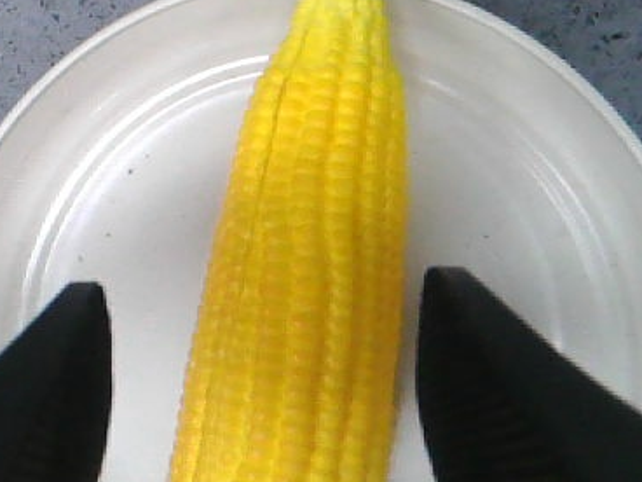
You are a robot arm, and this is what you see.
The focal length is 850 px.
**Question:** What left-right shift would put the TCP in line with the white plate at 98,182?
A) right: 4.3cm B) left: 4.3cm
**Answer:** B) left: 4.3cm

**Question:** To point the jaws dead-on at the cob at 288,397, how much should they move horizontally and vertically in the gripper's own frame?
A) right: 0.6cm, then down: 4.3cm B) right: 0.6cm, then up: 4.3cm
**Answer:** A) right: 0.6cm, then down: 4.3cm

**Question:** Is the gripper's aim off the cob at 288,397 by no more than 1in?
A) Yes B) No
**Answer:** B) No

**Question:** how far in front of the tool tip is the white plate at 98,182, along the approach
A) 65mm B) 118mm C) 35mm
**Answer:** B) 118mm

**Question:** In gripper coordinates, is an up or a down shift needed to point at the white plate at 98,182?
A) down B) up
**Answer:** A) down

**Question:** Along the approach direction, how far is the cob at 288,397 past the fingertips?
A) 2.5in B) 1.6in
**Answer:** B) 1.6in

